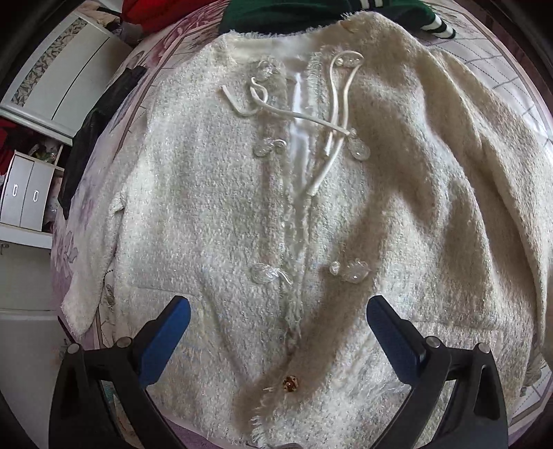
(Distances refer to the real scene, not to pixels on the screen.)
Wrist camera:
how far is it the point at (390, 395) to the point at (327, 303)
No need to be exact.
Straight line: 11 cm.
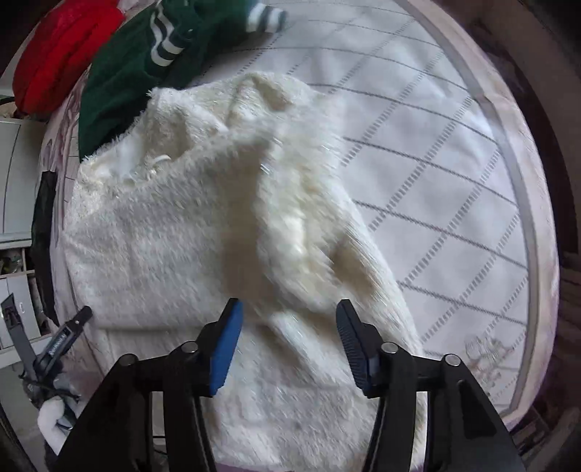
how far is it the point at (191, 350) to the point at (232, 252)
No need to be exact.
Straight line: 8 cm.
